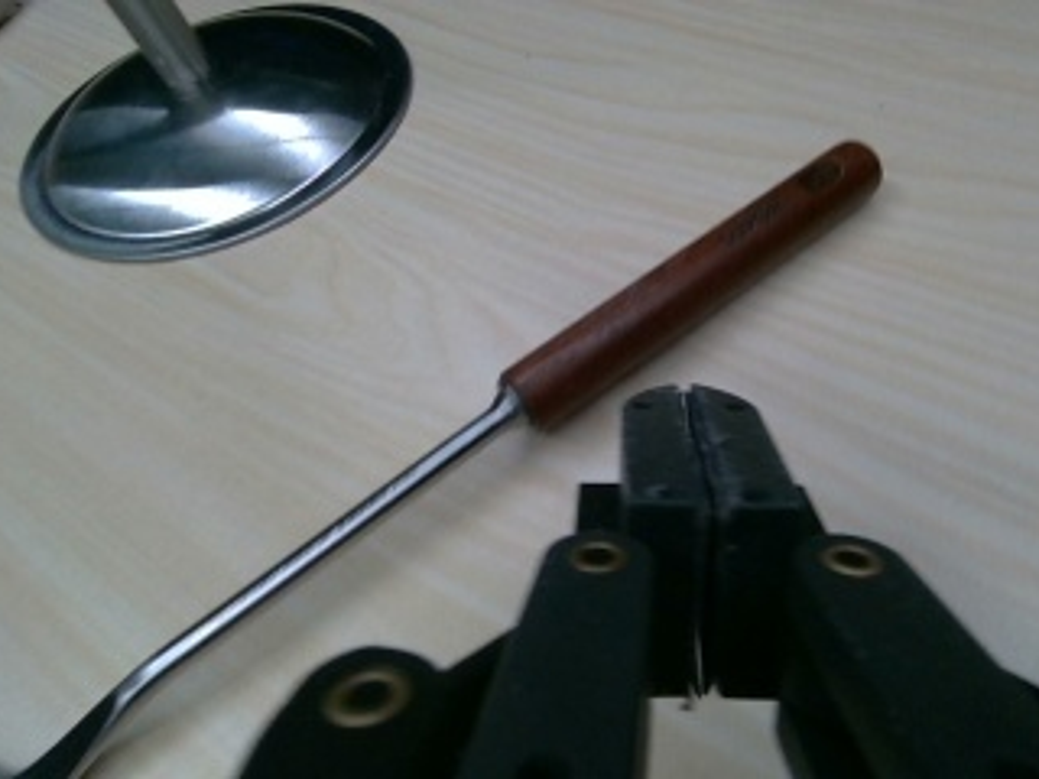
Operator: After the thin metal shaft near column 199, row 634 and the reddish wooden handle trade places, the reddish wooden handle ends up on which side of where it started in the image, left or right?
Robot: Left
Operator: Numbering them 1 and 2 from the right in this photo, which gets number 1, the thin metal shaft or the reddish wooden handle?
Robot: The reddish wooden handle
